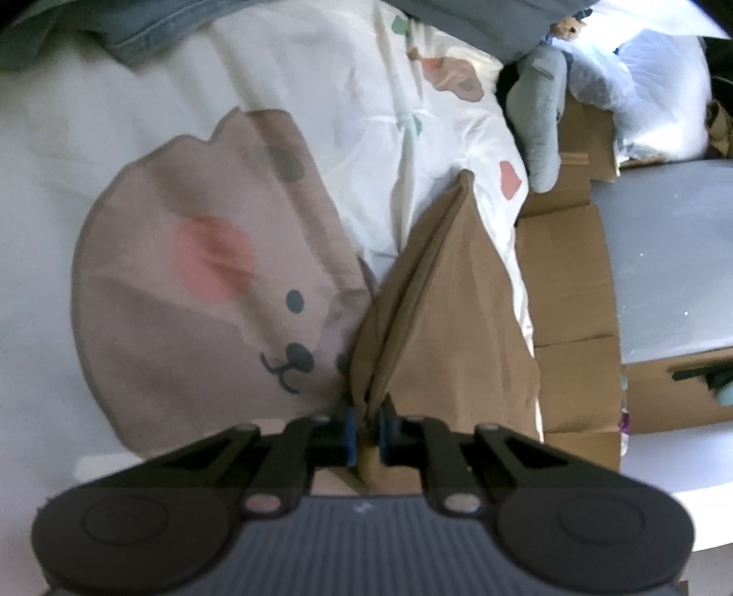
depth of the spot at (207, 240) 0.118 metres
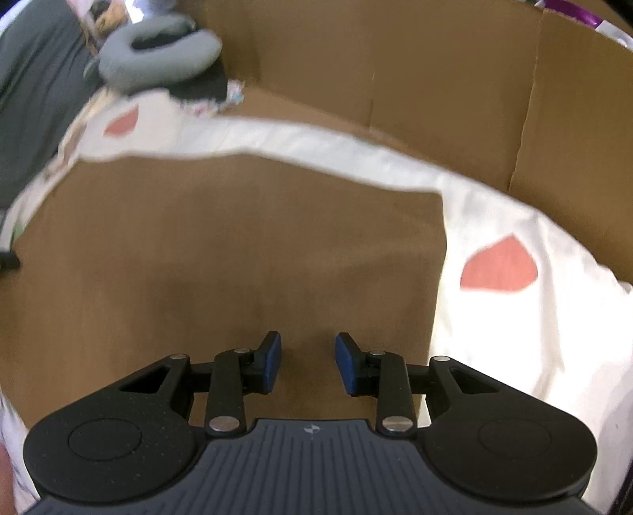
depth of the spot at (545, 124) 0.171 metres
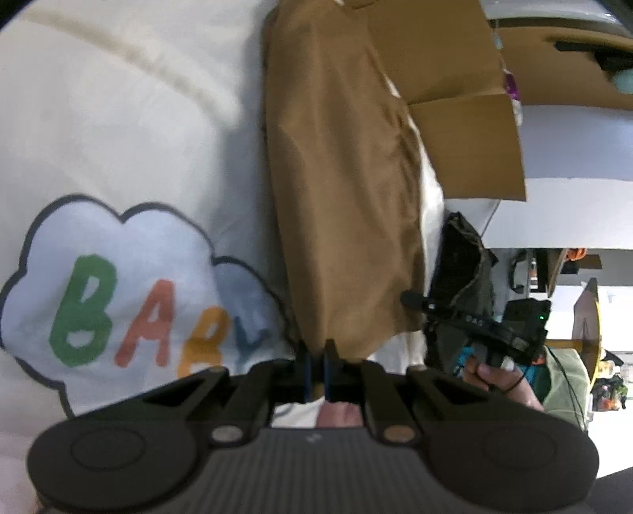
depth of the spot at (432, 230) 0.479 metres
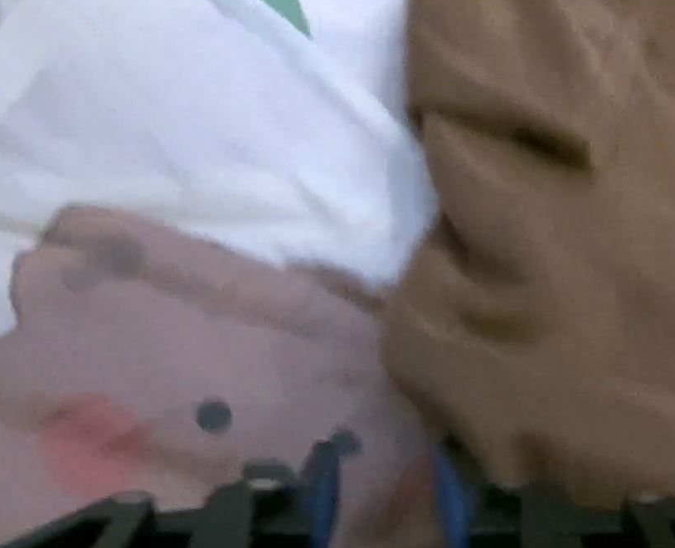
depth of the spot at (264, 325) 0.212 metres
